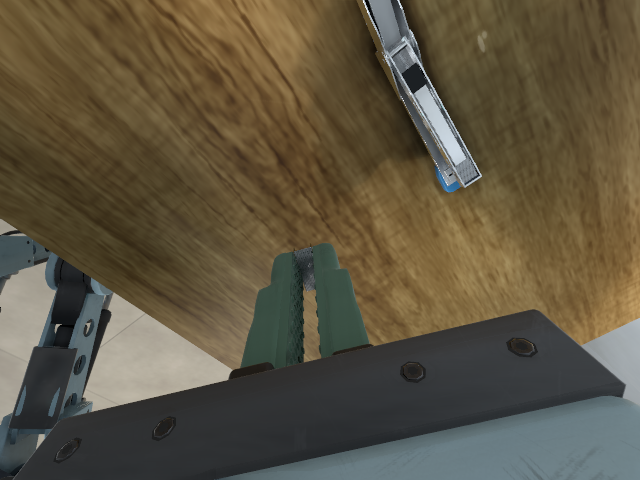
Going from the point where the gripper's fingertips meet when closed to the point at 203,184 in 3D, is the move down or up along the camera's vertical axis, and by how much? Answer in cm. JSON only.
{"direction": "up", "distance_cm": 4.9}

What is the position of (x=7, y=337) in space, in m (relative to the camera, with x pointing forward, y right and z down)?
(1.158, -1.251, 0.390)

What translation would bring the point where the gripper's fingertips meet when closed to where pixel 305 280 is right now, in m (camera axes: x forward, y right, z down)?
(0.001, -0.001, 0.008)

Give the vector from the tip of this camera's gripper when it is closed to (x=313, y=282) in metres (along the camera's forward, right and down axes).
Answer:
(0.002, 0.003, 0.010)

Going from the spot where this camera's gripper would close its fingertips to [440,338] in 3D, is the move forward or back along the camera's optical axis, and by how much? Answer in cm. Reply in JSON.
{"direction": "back", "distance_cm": 9.1}

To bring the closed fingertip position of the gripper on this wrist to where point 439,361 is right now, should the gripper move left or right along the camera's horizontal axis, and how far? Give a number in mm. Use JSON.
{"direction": "right", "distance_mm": 30}

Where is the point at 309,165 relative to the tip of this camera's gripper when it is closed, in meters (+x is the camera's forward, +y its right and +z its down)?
(0.034, 0.000, -0.061)

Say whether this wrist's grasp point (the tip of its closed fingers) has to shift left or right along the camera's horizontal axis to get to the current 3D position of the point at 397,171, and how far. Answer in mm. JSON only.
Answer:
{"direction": "right", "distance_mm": 59}

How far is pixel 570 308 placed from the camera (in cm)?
27.8

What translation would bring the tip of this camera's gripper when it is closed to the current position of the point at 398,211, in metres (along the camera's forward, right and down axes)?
(0.057, 0.063, -0.033)

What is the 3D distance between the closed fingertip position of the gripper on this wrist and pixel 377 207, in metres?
0.080

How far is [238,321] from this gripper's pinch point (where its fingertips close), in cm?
12.5

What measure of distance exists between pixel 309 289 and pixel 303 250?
0.024 m

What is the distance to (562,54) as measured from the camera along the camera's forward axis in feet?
0.554

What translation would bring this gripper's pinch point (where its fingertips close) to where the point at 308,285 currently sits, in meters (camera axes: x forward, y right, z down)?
(0.002, 0.000, 0.011)

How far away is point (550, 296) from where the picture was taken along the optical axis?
0.267m

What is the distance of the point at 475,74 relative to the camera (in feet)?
0.557

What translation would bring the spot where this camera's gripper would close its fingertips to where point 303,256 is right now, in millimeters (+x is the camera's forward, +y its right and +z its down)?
(-5, -2, -5)
